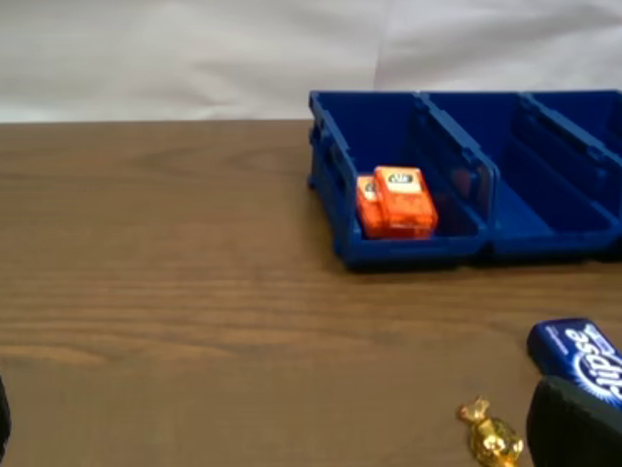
With the camera held level facing north, which way from centre lies the blue candy pack, east or west? Answer: east
Starting at the middle of the photo, does the path to the orange box at [411, 217] head away from or towards the left border? Answer: away from
